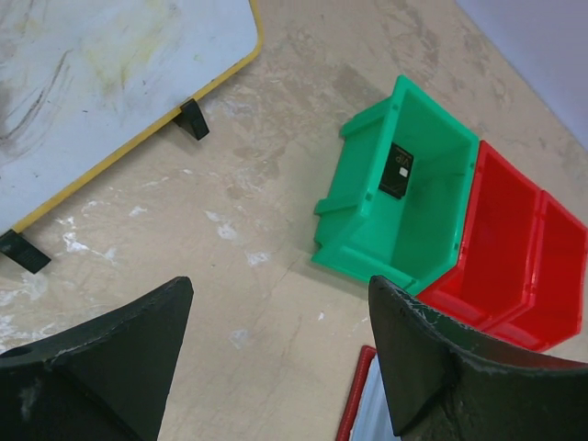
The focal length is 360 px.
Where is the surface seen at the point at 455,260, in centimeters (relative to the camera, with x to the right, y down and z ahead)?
(14.6, 3.4, 33.2)

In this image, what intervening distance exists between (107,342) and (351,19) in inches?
16.79

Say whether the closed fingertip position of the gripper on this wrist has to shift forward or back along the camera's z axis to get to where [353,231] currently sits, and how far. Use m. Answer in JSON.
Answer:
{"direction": "forward", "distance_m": 0.149}

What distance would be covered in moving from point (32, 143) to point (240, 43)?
0.174 metres

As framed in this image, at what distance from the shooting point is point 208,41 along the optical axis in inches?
10.78

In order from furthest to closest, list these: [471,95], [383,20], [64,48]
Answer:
[471,95] → [383,20] → [64,48]

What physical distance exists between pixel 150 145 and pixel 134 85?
5.4 centimetres

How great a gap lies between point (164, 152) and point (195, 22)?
0.331ft

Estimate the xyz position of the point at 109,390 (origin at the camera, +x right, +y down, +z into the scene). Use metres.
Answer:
(-0.043, 0.038, 0.081)

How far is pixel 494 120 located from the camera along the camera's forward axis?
0.521 metres

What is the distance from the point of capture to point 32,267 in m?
0.220

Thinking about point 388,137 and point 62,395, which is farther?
point 388,137

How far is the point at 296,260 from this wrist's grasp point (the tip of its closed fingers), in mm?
193

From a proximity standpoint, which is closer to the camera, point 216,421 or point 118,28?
point 118,28

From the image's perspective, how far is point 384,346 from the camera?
123 millimetres

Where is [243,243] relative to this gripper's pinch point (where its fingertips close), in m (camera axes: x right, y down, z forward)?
(-0.040, -0.007, 0.169)

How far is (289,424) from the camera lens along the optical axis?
0.322 meters

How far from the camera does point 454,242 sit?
335 mm

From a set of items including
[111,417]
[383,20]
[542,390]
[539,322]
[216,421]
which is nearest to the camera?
[542,390]

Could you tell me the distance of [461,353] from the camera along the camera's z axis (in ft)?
0.233

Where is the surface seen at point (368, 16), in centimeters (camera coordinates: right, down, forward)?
(8.3, -24.3, 41.7)

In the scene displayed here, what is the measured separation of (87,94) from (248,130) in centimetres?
13.7

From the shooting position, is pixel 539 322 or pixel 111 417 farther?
pixel 539 322

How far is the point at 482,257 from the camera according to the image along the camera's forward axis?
43.9 cm

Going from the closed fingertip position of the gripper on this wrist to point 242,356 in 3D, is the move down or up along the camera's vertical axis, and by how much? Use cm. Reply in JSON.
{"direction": "down", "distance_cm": 8.9}

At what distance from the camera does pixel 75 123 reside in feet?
0.733

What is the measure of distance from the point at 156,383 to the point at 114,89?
201 millimetres
